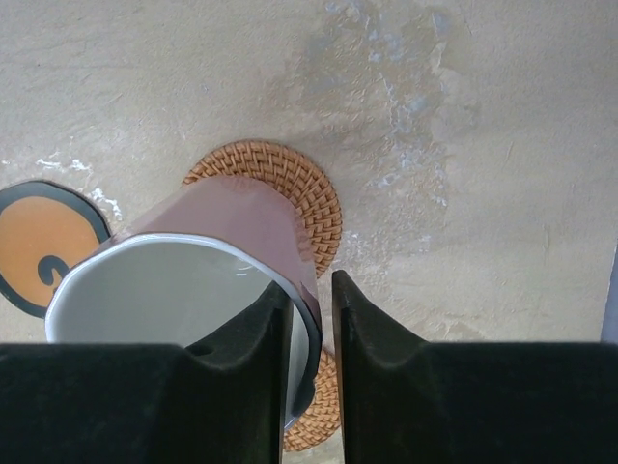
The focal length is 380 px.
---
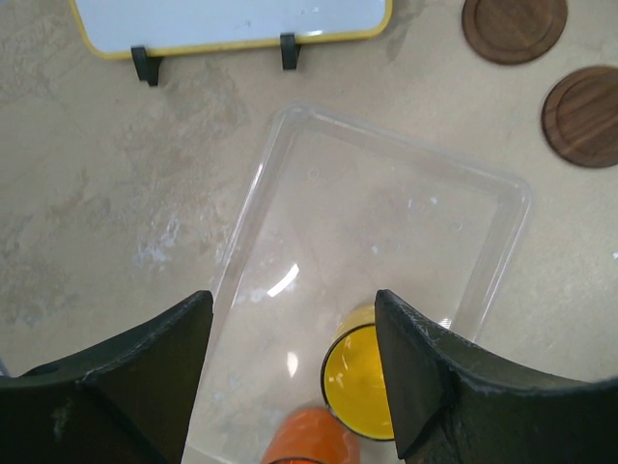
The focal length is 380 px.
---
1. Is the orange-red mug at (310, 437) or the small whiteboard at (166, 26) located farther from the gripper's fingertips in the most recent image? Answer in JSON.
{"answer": "small whiteboard"}
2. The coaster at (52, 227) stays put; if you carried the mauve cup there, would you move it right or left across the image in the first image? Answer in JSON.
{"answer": "left"}
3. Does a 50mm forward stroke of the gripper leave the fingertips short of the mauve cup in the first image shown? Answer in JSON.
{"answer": false}
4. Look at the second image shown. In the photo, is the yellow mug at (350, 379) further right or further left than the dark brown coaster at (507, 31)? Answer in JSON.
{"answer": "left"}
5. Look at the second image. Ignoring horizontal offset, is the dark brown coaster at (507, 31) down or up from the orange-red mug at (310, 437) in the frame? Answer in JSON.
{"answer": "up"}
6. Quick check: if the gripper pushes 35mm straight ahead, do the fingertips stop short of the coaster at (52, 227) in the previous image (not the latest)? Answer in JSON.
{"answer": true}
